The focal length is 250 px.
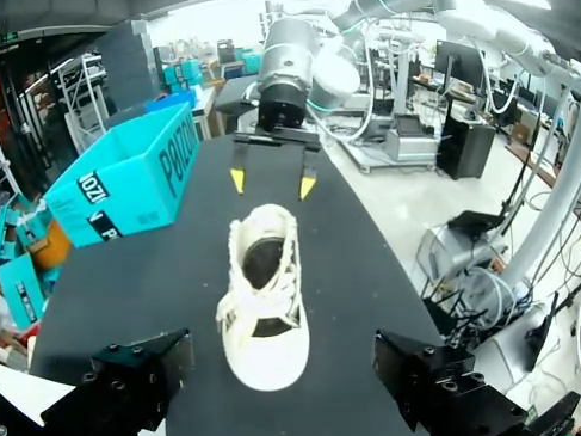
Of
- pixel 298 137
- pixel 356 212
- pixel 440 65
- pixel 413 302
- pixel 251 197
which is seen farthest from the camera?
pixel 440 65

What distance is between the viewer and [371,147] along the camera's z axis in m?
2.156

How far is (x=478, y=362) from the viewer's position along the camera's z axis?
0.641 m

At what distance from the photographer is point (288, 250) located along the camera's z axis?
263 millimetres

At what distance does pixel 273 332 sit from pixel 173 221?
33.5 centimetres

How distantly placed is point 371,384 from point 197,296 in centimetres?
26.0

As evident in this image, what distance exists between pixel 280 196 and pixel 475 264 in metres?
0.955

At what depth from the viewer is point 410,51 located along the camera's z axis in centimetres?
154.9

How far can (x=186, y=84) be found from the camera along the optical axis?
160.1cm

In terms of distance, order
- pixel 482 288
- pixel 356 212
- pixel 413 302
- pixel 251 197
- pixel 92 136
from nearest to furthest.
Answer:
pixel 413 302 < pixel 356 212 < pixel 251 197 < pixel 482 288 < pixel 92 136

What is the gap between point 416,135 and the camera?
73.71 inches

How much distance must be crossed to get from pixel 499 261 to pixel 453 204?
0.795m

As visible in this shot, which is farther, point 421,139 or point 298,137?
point 421,139

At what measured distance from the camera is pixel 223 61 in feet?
12.140

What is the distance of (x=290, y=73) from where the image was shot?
36.8 cm

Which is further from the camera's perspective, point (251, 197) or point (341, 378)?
point (251, 197)

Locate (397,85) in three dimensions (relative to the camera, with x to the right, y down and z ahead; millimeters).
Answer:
(948, -1202, 1880)

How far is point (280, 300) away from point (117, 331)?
26.8cm

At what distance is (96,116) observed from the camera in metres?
2.697

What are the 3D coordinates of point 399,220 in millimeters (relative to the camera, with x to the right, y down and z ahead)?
(702, 2, 1531)

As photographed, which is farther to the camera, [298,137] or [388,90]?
[388,90]

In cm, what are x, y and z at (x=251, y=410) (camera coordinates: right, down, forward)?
(-4.1, 20.4, 21.1)

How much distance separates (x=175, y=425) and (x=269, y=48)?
59.1 cm
